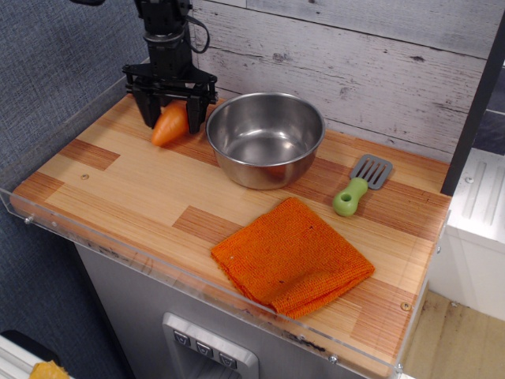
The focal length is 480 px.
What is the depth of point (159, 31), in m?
0.454
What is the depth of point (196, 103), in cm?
49.6
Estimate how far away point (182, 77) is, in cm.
49.1
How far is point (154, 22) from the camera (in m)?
0.449
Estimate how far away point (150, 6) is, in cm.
43.9
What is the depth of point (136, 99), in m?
0.512
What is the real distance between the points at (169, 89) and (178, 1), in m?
0.100
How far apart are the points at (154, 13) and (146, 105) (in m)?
0.104
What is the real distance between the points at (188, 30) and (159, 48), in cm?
4.3
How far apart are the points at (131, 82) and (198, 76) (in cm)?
7.8
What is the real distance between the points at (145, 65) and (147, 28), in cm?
6.1
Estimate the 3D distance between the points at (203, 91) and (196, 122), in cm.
3.6
